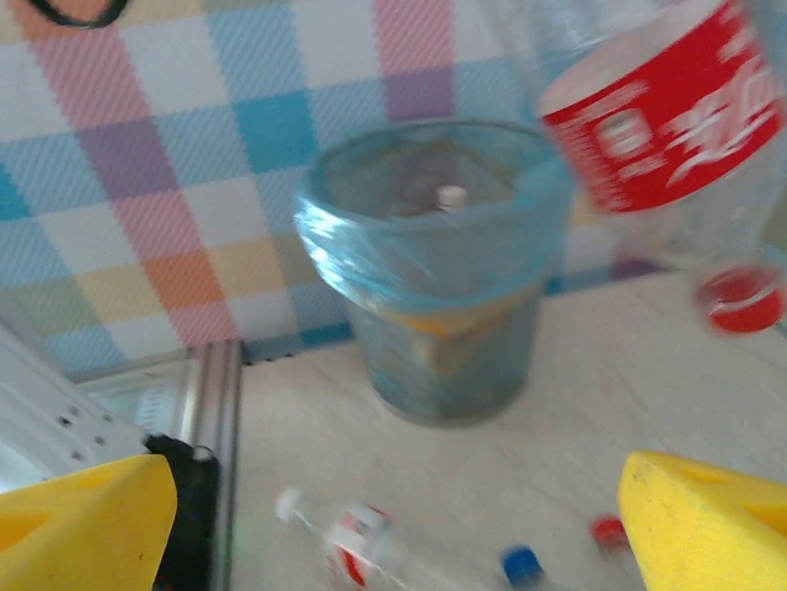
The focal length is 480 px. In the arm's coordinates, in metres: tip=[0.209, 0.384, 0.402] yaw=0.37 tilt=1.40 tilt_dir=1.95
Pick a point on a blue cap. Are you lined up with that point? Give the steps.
Blue cap: pixel (523, 565)
Where the gripper would land if lowered vertically: below the image
Error right in the image ≈ 0.082 m
Error up in the image ≈ 0.139 m
Image right, in the arm's axes = (cos(yaw), sin(yaw)) = (cos(0.37), sin(0.37)) = (0.932, 0.362)
Image up, in the arm's axes = (-sin(yaw), cos(yaw)) = (-0.362, 0.932)
Move = error right × image right + error up × image up = 0.082 × (0.932, 0.362) + 0.139 × (-0.362, 0.932) = (0.026, 0.159) m
Goal = tip + move = (0.209, 0.384) + (0.026, 0.159) = (0.235, 0.543) m
Distance to move = √(0.026² + 0.159²) = 0.161 m
Lined up (within 0.02 m)? 0.161 ≥ 0.02, so no
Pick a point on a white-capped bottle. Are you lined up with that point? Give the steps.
White-capped bottle: pixel (355, 542)
Where the gripper would land if lowered vertically: below the image
Error right in the image ≈ -0.057 m
Error up in the image ≈ 0.154 m
Image right, in the arm's axes = (cos(yaw), sin(yaw)) = (cos(0.37), sin(0.37)) = (0.932, 0.362)
Image up, in the arm's axes = (-sin(yaw), cos(yaw)) = (-0.362, 0.932)
Move = error right × image right + error up × image up = -0.057 × (0.932, 0.362) + 0.154 × (-0.362, 0.932) = (-0.109, 0.123) m
Goal = tip + move = (0.209, 0.384) + (-0.109, 0.123) = (0.100, 0.507) m
Distance to move = √((-0.109)² + 0.123²) = 0.164 m
Lined up (within 0.02 m)? 0.164 ≥ 0.02, so no
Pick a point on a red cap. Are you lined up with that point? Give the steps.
Red cap: pixel (606, 532)
Where the gripper would land if lowered vertically: below the image
Error right in the image ≈ 0.157 m
Error up in the image ≈ 0.160 m
Image right, in the arm's axes = (cos(yaw), sin(yaw)) = (cos(0.37), sin(0.37)) = (0.932, 0.362)
Image up, in the arm's axes = (-sin(yaw), cos(yaw)) = (-0.362, 0.932)
Move = error right × image right + error up × image up = 0.157 × (0.932, 0.362) + 0.160 × (-0.362, 0.932) = (0.088, 0.206) m
Goal = tip + move = (0.209, 0.384) + (0.088, 0.206) = (0.297, 0.590) m
Distance to move = √(0.088² + 0.206²) = 0.224 m
Lined up (within 0.02 m)? 0.224 ≥ 0.02, so no
